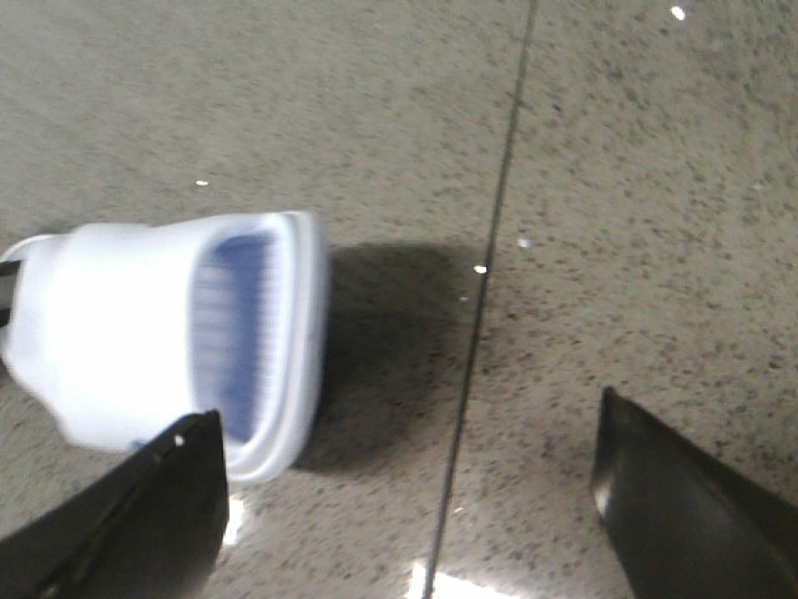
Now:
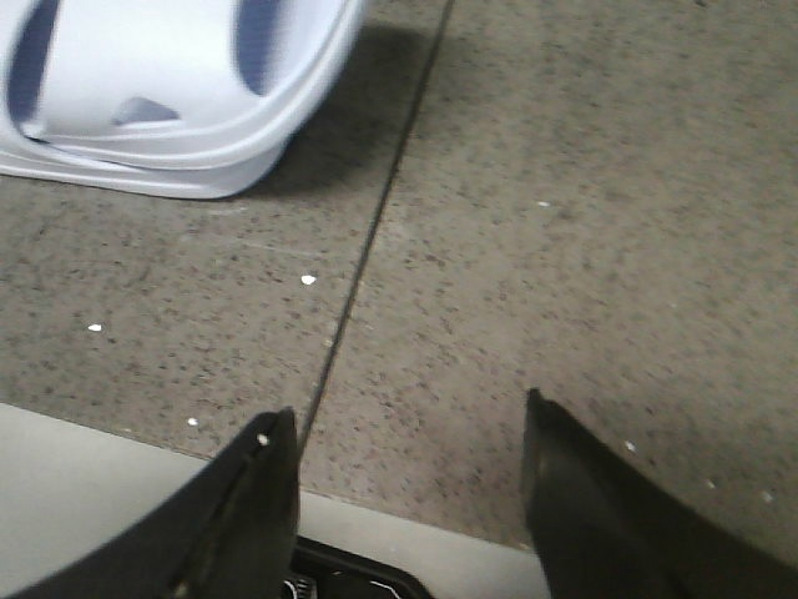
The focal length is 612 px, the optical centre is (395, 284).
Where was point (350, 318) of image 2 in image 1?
out of view
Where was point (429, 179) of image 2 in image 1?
[503, 437]
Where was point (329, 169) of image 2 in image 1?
[389, 425]
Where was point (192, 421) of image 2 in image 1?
out of view
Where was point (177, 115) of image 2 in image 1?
hidden
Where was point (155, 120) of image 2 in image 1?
hidden
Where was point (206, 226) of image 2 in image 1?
[271, 503]
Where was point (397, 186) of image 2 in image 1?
[465, 448]
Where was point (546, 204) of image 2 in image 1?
hidden
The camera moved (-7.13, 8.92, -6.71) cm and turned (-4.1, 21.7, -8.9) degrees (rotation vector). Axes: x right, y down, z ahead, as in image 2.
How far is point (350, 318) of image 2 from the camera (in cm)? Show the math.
Match in image 1: out of view, so can't triangulate
Depth by eye ≈ 27.5 cm
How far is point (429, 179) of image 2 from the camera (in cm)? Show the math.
Match in image 1: (503, 437)
Lens distortion: small
Without the rotation = (503, 437) rotated by (4.1, -21.7, 8.9) degrees = (248, 389)
Shift in y = 389 − 179 = 210 px
Pixels from centre = 389 − 284 = 105 px
Depth = (focal length × move down − pixels from centre × move ahead) ÷ shift = (612 × 8.92 − 105 × (-6.71)) ÷ 210 = (5459.04 − (-704.55)) ÷ 210 = 6163.59 ÷ 210 = 29.4 cm
